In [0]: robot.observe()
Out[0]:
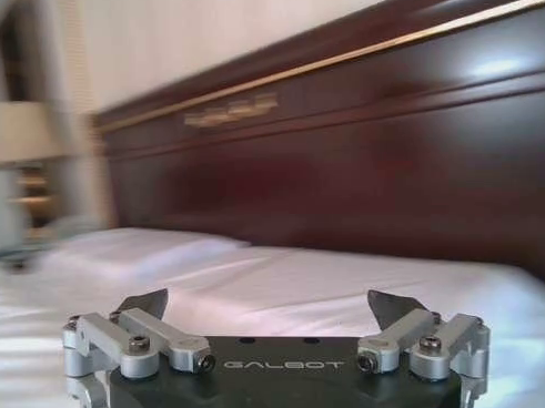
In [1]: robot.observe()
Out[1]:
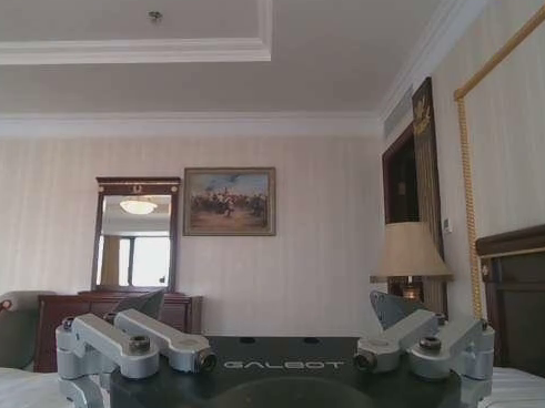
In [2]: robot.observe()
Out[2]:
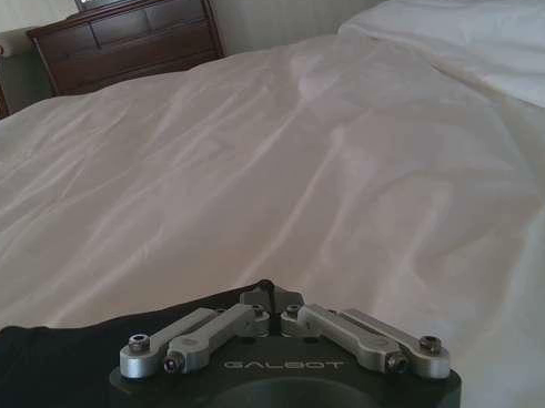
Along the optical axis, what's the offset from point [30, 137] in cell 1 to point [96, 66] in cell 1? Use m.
Estimated -0.806 m.
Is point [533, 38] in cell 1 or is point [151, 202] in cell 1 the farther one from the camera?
Probably point [151, 202] in cell 1.
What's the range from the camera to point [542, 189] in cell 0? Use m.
Close to 0.783 m.
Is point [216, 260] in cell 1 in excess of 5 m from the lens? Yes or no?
No.
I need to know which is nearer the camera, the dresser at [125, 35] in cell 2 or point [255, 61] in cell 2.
Point [255, 61] in cell 2 sits closer.
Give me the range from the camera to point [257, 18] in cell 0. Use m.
Close to 1.271 m.
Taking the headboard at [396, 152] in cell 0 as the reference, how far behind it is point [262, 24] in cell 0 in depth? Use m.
The gap is 0.305 m.
